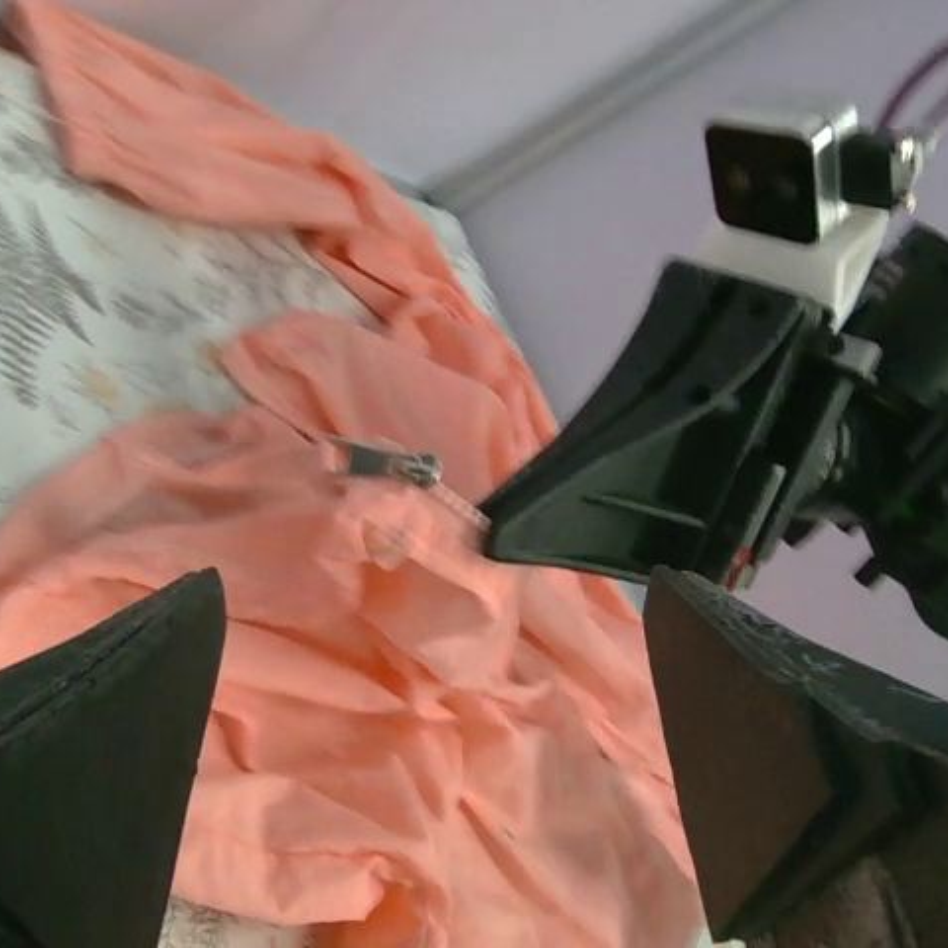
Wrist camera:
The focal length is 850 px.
- the metal zipper slider forward distance from tips along the tool axis (millimetres): 69
- end effector lateral offset to the metal zipper slider (millimetres; positive means right): -18
